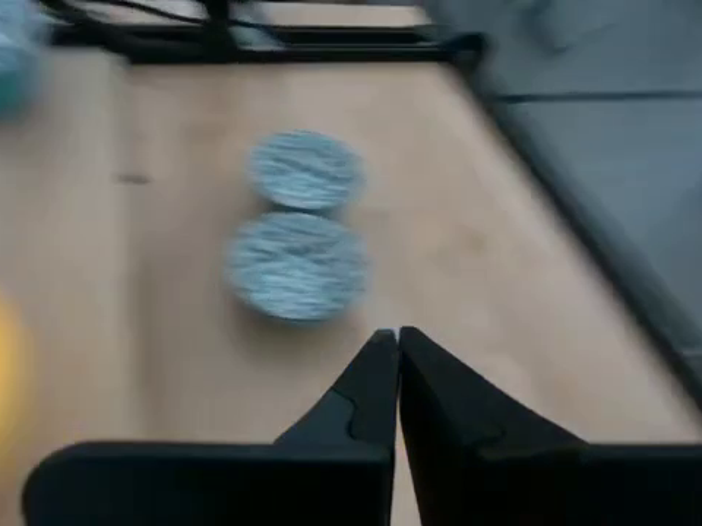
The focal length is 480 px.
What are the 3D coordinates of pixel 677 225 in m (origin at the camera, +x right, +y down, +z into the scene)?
(1.331, -0.152, 1.921)

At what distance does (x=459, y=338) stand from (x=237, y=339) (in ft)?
0.712

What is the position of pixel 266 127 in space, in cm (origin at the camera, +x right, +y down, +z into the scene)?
(-11.1, -17.8, 62.1)

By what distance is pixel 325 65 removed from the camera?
2.400 ft

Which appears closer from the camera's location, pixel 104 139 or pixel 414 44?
pixel 104 139

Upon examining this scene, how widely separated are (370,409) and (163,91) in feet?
2.215

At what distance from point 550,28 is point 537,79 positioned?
625 millimetres

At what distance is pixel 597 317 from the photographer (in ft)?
1.681

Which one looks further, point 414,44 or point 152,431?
point 414,44

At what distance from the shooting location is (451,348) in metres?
0.464

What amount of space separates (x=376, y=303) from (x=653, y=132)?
96.01 inches

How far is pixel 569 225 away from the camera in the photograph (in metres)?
0.592

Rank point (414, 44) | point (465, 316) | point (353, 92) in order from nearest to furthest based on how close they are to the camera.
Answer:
point (465, 316)
point (353, 92)
point (414, 44)

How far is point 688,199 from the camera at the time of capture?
6.681ft

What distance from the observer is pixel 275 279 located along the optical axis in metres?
0.457

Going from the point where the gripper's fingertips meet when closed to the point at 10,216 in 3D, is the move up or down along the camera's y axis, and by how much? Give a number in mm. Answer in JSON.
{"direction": "up", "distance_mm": 49}

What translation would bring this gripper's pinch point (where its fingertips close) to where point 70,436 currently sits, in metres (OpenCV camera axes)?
(-0.148, 0.066, 0.120)

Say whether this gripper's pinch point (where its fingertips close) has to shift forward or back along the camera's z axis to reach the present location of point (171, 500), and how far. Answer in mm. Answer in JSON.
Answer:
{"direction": "back", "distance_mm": 75}

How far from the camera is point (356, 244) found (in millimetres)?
463

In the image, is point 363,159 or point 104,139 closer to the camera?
point 104,139

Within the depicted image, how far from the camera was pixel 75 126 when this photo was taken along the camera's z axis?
1.182 feet

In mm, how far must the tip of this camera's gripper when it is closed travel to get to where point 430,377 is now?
32

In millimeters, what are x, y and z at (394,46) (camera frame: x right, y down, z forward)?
(69, -349, 759)

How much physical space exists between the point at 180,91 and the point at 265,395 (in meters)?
0.449

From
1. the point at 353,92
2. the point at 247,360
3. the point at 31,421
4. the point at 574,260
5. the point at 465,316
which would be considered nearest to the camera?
the point at 31,421

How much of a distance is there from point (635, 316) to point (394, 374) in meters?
0.538

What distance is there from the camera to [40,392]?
0.786ft
